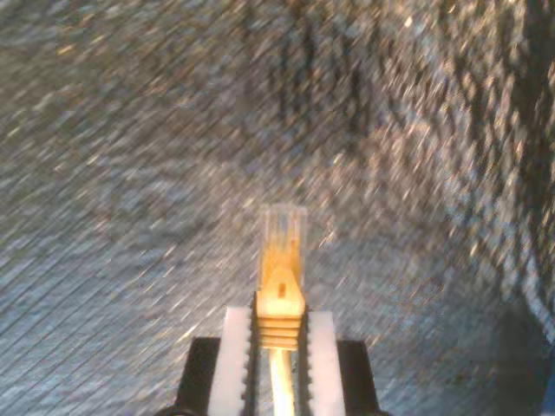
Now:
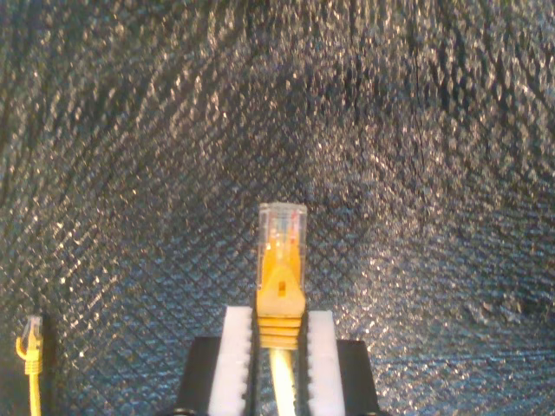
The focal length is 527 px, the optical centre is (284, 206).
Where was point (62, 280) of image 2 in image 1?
out of view
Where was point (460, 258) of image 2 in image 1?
hidden
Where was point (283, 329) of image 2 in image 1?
moved
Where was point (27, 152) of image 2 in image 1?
out of view
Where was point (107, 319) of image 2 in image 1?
out of view
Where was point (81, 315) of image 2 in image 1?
out of view
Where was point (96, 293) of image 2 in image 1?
out of view
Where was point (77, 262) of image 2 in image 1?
out of view
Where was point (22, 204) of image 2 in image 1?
out of view
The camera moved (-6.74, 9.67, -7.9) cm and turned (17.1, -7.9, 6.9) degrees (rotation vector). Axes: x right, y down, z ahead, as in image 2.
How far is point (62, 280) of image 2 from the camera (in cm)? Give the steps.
Match in image 1: out of view, so can't triangulate
Estimated depth ~ 36.2 cm
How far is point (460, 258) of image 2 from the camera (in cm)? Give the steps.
Match in image 1: hidden, so can't triangulate
Estimated depth ~ 34.9 cm
